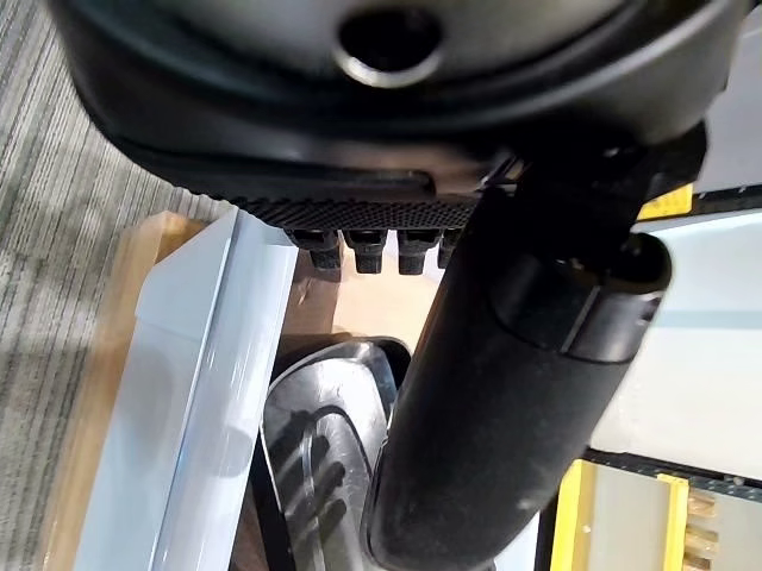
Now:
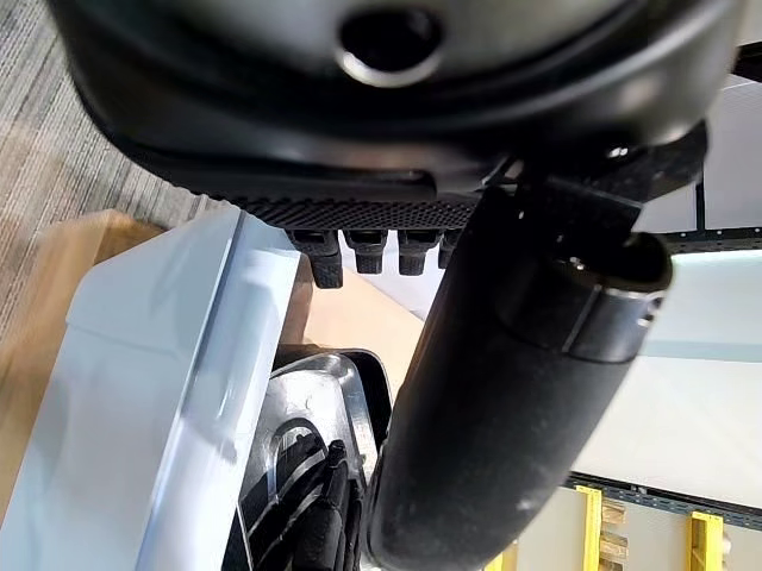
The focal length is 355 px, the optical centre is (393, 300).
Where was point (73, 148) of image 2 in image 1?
hidden
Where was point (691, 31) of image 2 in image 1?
on the gripper
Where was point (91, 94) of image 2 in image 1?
on the gripper
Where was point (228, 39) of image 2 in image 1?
on the gripper
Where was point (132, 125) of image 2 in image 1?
on the gripper
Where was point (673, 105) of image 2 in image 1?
on the gripper
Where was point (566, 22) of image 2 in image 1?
on the gripper
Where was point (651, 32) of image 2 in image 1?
on the gripper
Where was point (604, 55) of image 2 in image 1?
on the gripper
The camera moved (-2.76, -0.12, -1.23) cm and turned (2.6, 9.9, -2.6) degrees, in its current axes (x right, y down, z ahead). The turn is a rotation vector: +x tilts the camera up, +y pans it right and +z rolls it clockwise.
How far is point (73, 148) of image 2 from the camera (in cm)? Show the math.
Match in image 1: hidden, so can't triangulate
Depth ≈ 52.4 cm
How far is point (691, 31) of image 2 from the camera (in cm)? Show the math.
Match in image 1: it moves with the camera, so can't triangulate
Depth ≈ 4.3 cm
